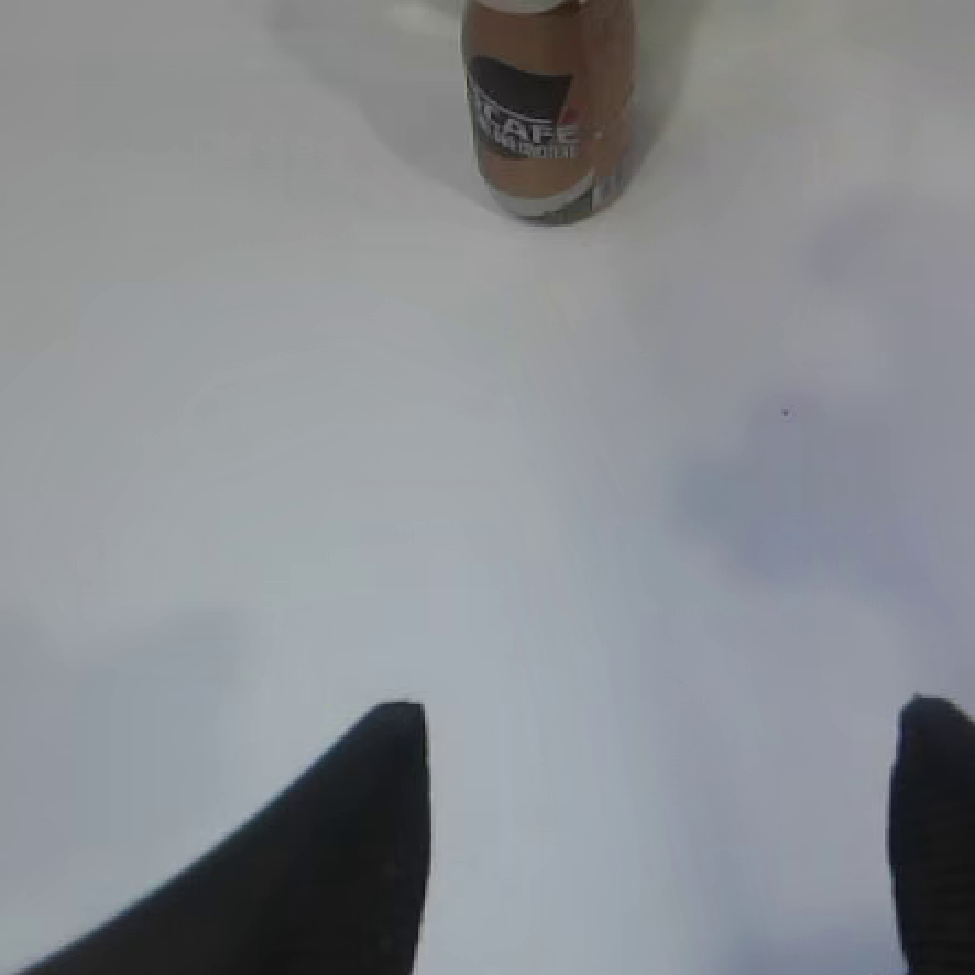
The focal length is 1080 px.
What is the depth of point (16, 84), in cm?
41.6
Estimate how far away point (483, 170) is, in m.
0.396
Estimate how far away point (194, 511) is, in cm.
37.4
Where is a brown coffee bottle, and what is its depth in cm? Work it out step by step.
Pixel: (549, 64)
Endpoints: (472, 112), (628, 112)
Size in pixels = 628 - 472 = 156 px
True size ≈ 5.2 cm
Depth = focal length * true size / size in pixels = 1080 * 5.2 / 156 = 36.0 cm
